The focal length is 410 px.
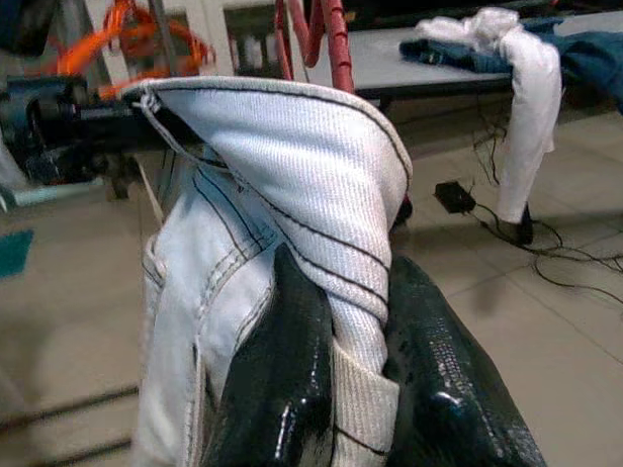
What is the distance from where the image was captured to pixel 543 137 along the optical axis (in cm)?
70.4

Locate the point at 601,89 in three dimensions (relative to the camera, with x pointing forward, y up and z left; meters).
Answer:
(0.684, 0.245, -0.492)

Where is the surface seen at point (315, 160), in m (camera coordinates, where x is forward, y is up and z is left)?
(0.072, 0.013, -0.001)

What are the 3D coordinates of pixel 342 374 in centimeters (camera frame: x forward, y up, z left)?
(6.4, -2.2, -0.5)

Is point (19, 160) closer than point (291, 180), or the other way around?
point (291, 180)

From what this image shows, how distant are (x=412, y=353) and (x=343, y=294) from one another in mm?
14

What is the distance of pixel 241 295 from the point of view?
0.109 m

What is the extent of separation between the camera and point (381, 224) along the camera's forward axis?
7.1 cm

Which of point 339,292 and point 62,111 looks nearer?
point 339,292

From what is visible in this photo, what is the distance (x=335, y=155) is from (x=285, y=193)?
11 mm

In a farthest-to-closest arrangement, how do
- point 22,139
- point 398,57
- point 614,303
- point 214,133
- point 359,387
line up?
point 614,303 > point 398,57 > point 22,139 > point 214,133 > point 359,387

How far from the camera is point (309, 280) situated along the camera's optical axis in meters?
0.070

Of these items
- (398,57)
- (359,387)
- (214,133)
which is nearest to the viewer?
(359,387)

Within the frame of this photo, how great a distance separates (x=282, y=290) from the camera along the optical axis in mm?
67

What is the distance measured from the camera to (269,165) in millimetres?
76

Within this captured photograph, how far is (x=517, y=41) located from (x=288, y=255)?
788 millimetres

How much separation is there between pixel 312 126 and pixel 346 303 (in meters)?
0.032

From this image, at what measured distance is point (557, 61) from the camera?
0.670 meters

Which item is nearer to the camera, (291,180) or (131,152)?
(291,180)

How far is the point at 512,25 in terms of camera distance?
0.752 meters

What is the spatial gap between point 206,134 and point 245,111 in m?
0.017

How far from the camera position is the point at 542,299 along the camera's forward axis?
1123 millimetres

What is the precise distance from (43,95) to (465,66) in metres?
0.716
